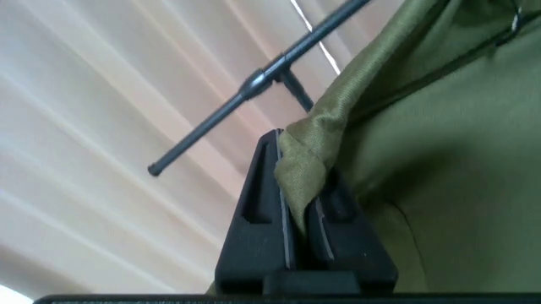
Prompt: what depth is the surface at [270, 41] at
Use cm.
Response: 63.4

Prompt: Can you tell me whether the surface at [107, 19] or the surface at [58, 173] is closer to the camera?
Response: surface at [107, 19]

Prompt: How much distance separates the camera from the surface at [104, 21] (cm)?
Response: 59.0

Prompt: How far from the camera would you say the surface at [135, 106] is (cm)?
Response: 71.4

Prompt: distance camera the surface at [79, 187]
Use cm.
Response: 83.5

Prompt: What's the range from the camera to the surface at [102, 178] (cm)?
Response: 81.8

Prompt: How far is the surface at [102, 178] from the surface at [79, 187] (cm)?
Response: 9.0

